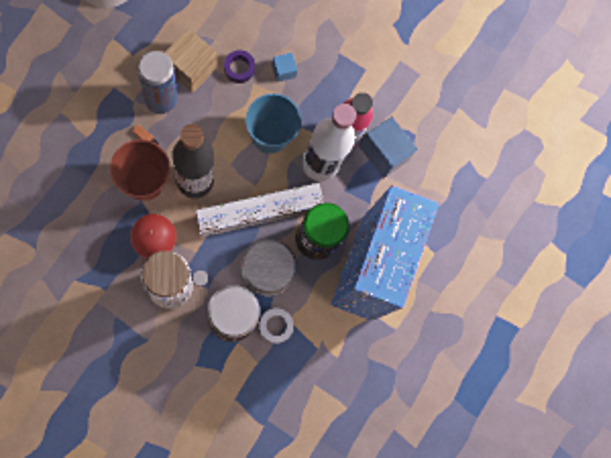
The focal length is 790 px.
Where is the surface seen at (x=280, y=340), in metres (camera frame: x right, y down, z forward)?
(-0.039, 0.170, 1.198)

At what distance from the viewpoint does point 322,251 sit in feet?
3.826

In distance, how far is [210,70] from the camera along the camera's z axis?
1.273 m

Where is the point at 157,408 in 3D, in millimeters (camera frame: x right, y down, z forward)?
(-223, 271, 1175)

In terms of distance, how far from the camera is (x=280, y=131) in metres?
1.279

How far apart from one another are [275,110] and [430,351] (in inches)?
17.57

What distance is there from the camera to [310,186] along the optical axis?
123.0 cm

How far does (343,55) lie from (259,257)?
0.373 m

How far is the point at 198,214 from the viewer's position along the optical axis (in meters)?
1.200

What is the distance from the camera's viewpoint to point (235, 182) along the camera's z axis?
4.128 feet

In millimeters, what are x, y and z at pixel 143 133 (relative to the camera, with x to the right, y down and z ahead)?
(-258, -153, 1247)

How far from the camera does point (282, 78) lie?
4.223 ft

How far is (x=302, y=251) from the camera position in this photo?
48.26 inches

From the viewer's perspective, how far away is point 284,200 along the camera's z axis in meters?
1.220
